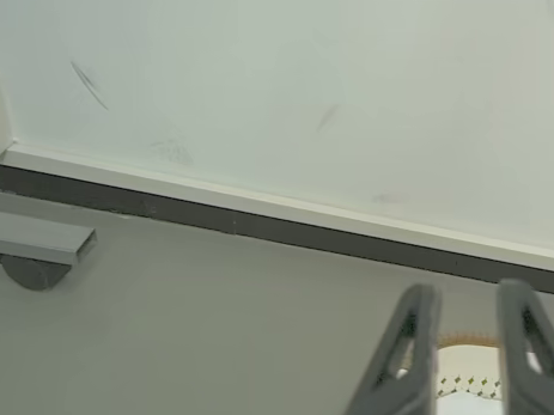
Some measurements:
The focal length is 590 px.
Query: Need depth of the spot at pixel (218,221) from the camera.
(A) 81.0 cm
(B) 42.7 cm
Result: A
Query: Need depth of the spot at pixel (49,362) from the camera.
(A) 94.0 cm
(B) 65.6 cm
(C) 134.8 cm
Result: B
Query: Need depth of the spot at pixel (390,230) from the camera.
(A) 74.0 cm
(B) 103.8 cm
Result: A
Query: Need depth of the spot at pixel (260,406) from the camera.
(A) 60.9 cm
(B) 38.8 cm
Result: A
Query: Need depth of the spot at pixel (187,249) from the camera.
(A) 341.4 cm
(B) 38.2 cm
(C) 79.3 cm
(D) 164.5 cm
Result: C
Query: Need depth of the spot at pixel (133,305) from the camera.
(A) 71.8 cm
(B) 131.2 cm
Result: A
